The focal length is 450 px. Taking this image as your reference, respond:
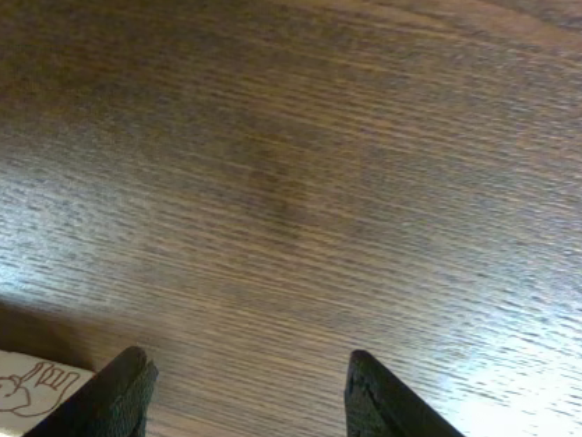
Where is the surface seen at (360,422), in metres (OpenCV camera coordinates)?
(0.012, 0.037, 0.085)

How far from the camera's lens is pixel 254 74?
108mm

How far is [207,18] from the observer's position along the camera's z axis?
10.5 centimetres

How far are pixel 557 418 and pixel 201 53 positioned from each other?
0.134m

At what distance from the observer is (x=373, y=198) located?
4.56 inches

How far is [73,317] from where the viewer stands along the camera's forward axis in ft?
0.451

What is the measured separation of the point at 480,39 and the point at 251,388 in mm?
112

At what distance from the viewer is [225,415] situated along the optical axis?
0.470 feet

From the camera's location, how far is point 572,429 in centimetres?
13.1

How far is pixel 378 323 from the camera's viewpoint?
12.7cm

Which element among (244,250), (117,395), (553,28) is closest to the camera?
(117,395)

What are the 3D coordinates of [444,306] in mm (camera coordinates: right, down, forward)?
(40, 23, 123)

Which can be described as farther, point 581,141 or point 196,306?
point 196,306

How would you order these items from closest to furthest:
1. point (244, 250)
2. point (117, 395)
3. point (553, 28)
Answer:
point (117, 395)
point (553, 28)
point (244, 250)

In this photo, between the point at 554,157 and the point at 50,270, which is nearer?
the point at 554,157

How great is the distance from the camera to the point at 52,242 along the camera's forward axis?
12.9 centimetres

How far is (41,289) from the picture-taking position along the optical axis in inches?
5.33

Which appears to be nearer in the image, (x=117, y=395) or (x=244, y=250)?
(x=117, y=395)

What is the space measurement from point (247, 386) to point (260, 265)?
1.59 inches

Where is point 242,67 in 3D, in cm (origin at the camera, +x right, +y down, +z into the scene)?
(-1.2, -3.7, 10.8)

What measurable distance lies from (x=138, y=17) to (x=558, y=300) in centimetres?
12.6

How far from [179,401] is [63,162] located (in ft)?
0.271

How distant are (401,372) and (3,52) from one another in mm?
139
